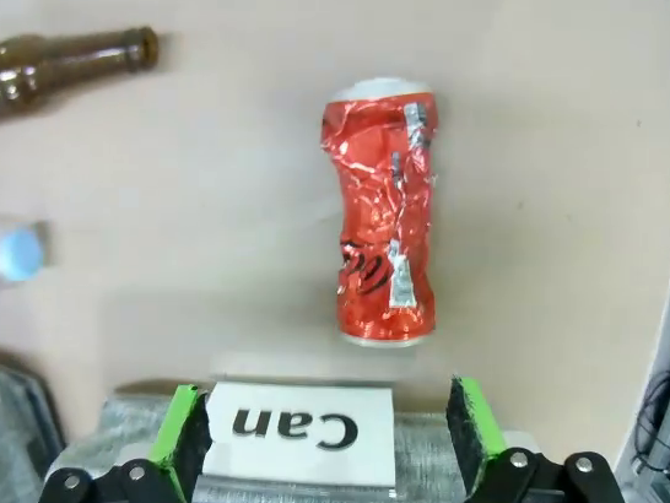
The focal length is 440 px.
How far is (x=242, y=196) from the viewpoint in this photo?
251mm

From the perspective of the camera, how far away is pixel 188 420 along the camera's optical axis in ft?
0.365

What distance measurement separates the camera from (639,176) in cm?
23.8

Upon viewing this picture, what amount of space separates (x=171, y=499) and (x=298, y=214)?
0.190 metres

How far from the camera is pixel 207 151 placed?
0.247 meters

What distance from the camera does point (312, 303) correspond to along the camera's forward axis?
26.1cm

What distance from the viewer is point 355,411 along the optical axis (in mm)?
242

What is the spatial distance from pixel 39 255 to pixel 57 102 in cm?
10.3

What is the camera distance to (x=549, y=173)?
24.1cm

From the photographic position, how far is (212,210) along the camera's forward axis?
0.831 feet

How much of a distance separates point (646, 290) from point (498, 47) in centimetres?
18.5

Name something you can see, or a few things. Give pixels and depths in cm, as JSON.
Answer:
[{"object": "Can card", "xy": [297, 430], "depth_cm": 22.8}, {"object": "red can", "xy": [388, 211], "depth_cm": 20.8}]

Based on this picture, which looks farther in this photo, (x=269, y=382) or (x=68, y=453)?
(x=269, y=382)

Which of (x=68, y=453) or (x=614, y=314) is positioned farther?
(x=614, y=314)

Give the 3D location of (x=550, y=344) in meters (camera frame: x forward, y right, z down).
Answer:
(0.259, 0.139, 0.058)

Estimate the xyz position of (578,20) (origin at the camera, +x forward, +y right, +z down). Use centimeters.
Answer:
(22.3, 15.3, -14.6)

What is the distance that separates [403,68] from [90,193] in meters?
0.206

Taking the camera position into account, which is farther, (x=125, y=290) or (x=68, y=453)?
(x=125, y=290)
